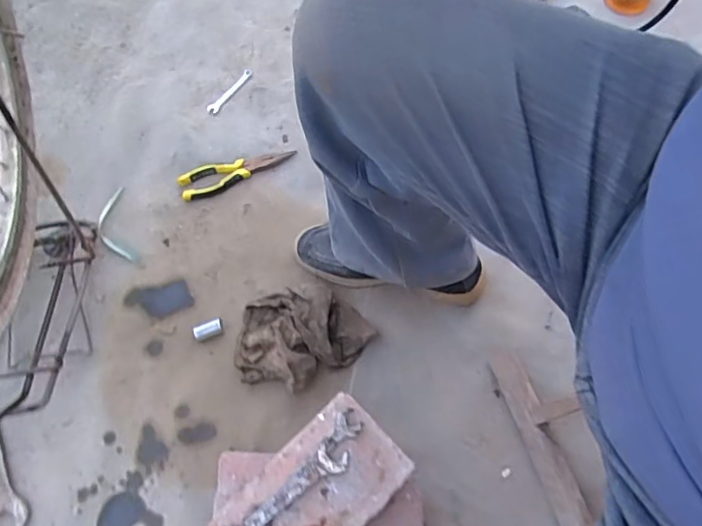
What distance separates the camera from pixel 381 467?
612 millimetres

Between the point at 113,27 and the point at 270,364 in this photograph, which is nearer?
the point at 270,364

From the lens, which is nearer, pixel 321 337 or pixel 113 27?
pixel 321 337

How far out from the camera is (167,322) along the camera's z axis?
77.9 cm

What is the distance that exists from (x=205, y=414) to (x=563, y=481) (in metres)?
0.446

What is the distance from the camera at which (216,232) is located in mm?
847

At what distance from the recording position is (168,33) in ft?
3.315

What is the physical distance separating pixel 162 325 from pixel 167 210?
0.618 feet

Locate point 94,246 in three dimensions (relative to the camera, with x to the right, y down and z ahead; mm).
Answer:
(-377, -25, 800)

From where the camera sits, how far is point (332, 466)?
600 millimetres

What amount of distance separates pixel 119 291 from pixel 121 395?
14.6 cm

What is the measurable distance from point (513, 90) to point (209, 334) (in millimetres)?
548

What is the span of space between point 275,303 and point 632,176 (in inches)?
20.53

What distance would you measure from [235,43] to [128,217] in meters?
0.392

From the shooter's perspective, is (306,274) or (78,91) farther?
(78,91)

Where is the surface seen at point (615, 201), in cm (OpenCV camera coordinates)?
(17.1, -4.0, 37.0)

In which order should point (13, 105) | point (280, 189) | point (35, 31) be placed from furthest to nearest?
point (35, 31) > point (280, 189) > point (13, 105)

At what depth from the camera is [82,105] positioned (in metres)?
0.930

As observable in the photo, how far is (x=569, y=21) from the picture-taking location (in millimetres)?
374

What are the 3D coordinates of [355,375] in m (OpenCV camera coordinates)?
(0.005, 0.150, 0.760)

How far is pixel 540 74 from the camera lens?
367 mm

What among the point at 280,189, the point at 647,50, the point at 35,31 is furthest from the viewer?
the point at 35,31

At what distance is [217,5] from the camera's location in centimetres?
103.5
